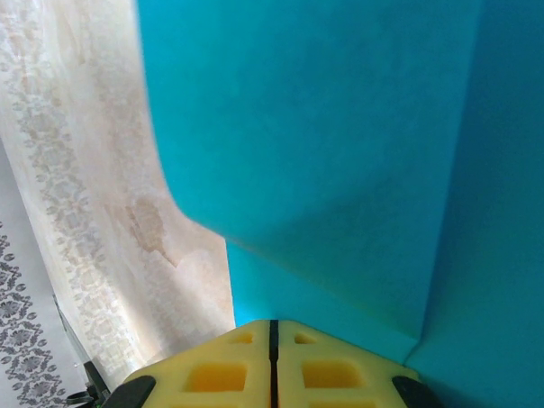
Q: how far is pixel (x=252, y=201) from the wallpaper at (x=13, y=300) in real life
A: 70.4 cm
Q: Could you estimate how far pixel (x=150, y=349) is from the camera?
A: 21.2 cm
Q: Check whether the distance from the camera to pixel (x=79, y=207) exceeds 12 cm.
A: yes
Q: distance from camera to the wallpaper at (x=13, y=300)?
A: 60.6 cm
